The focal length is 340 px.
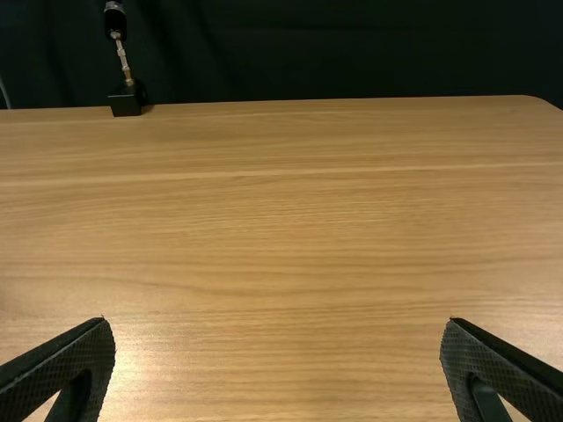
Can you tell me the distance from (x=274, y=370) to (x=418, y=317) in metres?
0.11

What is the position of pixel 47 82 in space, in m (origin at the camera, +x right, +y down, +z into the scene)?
(-0.460, -0.263, 0.679)

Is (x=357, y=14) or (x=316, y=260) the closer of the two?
(x=316, y=260)

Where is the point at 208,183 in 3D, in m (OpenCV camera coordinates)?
(-0.078, -0.034, 0.399)

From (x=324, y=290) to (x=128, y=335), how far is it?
0.15 metres

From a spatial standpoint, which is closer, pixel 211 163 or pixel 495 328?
pixel 495 328

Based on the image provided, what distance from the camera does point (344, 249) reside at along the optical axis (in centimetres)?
31.1

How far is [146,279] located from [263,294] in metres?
0.10

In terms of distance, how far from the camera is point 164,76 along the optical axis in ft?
2.25

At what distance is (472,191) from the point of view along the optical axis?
37.6 cm

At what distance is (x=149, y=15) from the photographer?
62.3 centimetres

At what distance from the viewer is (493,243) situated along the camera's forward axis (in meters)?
0.31

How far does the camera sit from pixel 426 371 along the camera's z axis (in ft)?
0.73

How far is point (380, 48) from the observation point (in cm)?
63.5

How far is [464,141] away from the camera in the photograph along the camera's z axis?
0.47m

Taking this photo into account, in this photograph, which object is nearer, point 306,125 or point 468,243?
point 468,243

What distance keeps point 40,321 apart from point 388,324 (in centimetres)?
26.3

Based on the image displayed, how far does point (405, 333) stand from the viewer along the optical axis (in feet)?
0.80

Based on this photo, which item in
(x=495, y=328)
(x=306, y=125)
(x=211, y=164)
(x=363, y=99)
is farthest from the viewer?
(x=363, y=99)

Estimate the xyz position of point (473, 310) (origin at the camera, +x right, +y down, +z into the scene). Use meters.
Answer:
(0.150, 0.075, 0.257)

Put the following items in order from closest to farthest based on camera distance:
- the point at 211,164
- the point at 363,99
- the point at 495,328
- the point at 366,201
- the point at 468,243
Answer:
1. the point at 495,328
2. the point at 468,243
3. the point at 366,201
4. the point at 211,164
5. the point at 363,99

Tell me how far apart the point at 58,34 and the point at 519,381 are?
806mm
